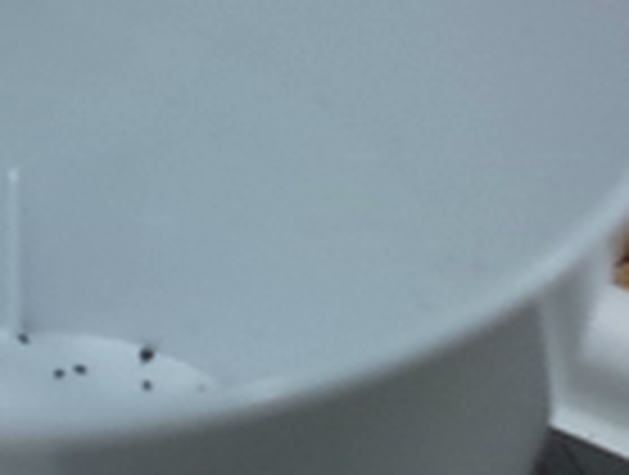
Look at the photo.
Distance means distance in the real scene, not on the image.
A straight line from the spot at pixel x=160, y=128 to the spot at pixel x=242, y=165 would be 0.8 cm long.
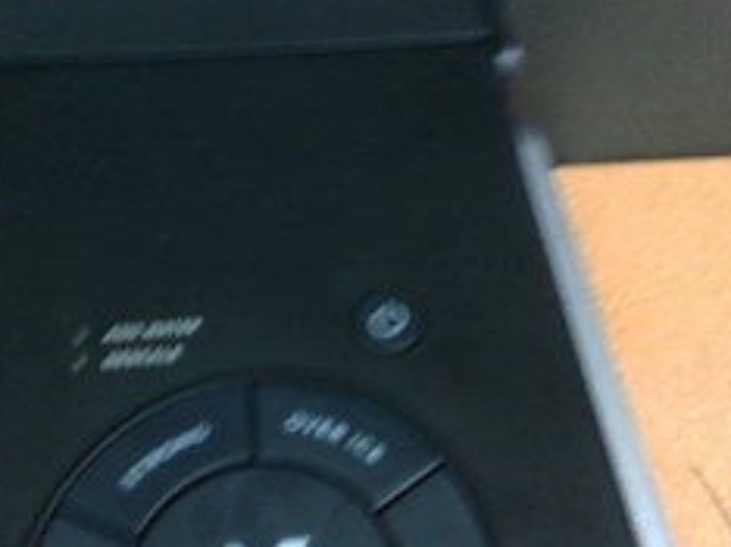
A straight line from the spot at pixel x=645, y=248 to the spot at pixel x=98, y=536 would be 46.7 cm long.
